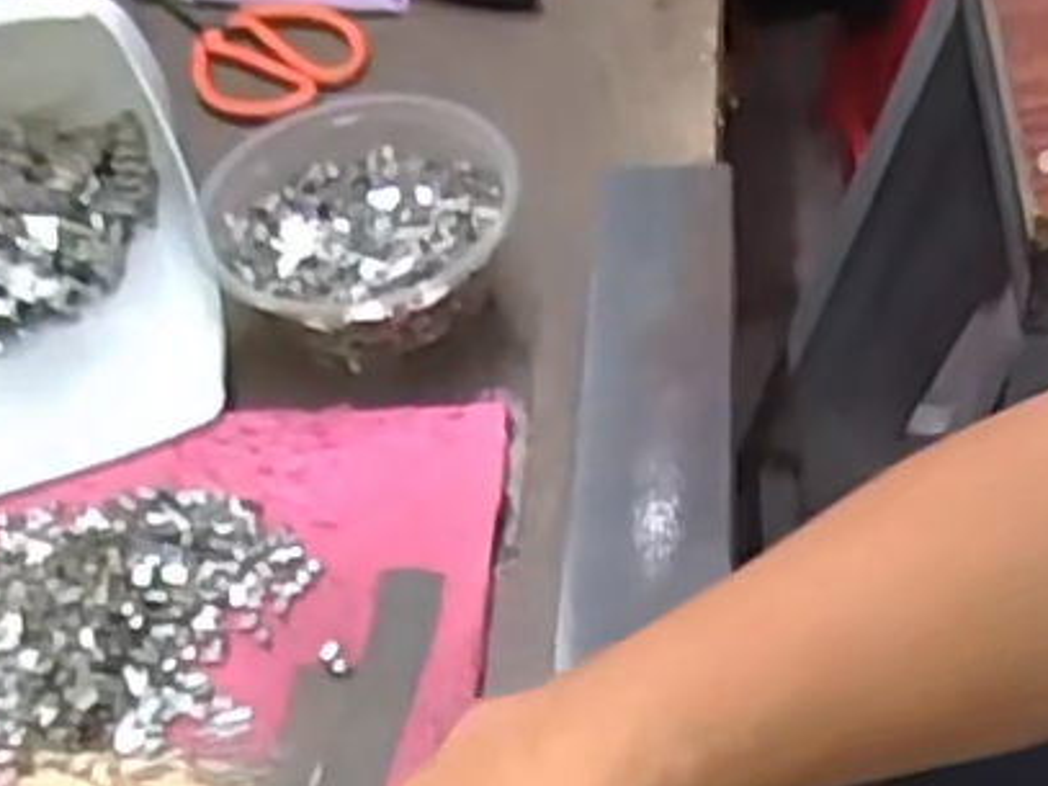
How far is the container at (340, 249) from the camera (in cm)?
54.3
